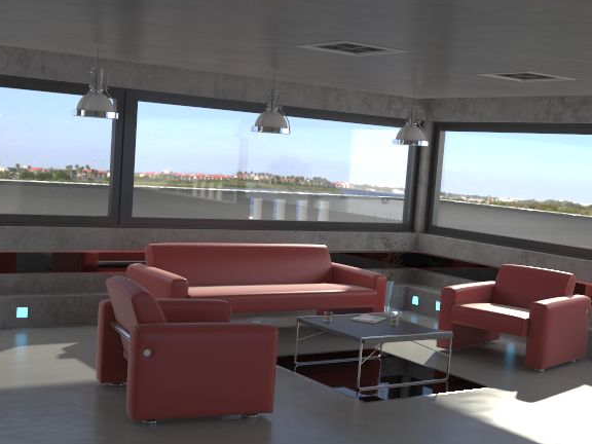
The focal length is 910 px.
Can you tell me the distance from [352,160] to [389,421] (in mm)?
5557

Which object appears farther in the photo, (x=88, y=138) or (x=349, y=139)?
(x=349, y=139)

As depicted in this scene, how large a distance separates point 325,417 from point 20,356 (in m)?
2.86

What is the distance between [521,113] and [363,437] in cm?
579

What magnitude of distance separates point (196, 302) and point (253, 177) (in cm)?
386

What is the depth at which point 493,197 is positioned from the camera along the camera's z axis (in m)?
11.3

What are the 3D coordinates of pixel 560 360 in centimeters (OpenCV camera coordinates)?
(257, 134, 880)

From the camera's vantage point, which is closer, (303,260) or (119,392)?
(119,392)

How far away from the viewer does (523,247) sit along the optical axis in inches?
427

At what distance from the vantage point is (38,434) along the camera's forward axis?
5739mm

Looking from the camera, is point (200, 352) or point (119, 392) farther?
point (119, 392)

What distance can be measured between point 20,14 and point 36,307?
3.90 m

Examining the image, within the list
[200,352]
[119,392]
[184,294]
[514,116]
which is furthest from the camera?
[514,116]

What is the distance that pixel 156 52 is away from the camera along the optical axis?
766 cm

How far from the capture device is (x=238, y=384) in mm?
6301

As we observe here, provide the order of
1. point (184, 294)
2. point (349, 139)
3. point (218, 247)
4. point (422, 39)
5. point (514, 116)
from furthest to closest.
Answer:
point (349, 139) > point (514, 116) > point (218, 247) > point (184, 294) > point (422, 39)

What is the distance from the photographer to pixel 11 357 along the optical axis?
7721mm

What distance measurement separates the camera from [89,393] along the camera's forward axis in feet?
22.2

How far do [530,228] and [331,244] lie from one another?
2428 millimetres

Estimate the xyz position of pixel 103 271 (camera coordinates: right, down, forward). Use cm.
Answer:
(-206, 54, 975)

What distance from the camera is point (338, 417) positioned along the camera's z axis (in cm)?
659

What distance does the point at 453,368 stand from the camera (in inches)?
335

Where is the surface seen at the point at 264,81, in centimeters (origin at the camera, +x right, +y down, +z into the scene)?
(-36, -163, 1064)
